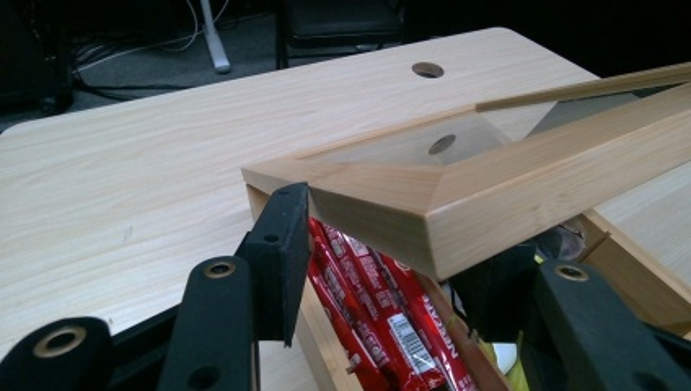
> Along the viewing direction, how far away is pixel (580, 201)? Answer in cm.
8.9 cm.
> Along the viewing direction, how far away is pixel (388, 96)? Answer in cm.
49.0 cm.
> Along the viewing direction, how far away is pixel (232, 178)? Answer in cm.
36.7 cm.
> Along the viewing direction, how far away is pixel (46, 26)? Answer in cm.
158.3 cm.
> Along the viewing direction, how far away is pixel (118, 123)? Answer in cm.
41.7 cm.
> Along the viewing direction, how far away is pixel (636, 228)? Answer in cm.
35.2 cm.
